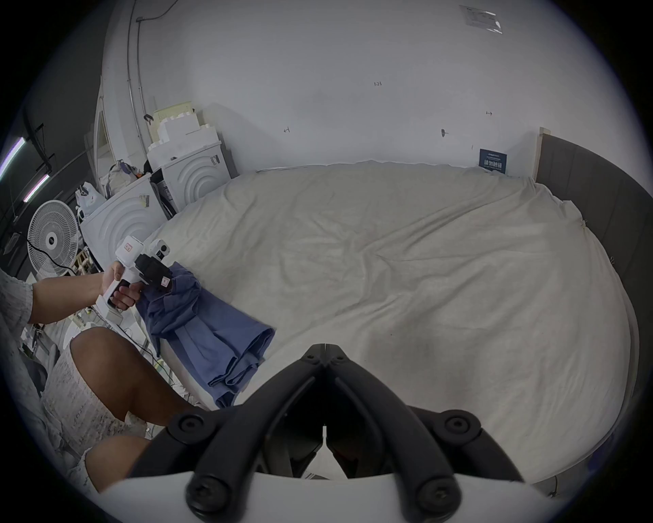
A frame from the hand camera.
Estimate the camera's range to the point at <450, 174>. Roughly is fine.
0.66 m
Between the point at <364, 206> and the point at <189, 156>, which is nearer the lens?
The point at <364, 206>
Say the depth of the point at <409, 217>. Roughly is fine.
0.42 m
